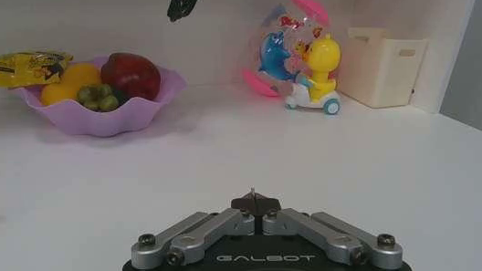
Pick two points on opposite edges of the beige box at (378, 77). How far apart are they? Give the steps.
Physical span ≈ 12.1 cm
Edge pixels: (371, 106), (388, 37)
Span in pixels = √((388 - 371)² + (106 - 37)²) = 71 px
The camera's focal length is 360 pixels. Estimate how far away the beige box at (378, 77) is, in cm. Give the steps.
Distance = focal length · physical span / span in pixels = 360 · 12.1 / 71 = 61.4 cm
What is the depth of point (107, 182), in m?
0.361
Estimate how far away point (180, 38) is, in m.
0.623
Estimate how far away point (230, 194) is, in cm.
35.9
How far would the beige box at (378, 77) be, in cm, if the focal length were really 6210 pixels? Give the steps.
Distance = focal length · physical span / span in pixels = 6210 · 12.1 / 71 = 1058.3 cm
